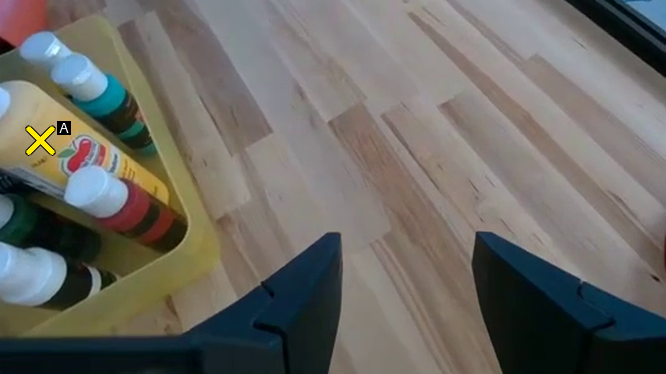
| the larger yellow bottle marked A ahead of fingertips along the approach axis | 0.119 meters. |
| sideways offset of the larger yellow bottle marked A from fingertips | 0.200 meters left. |
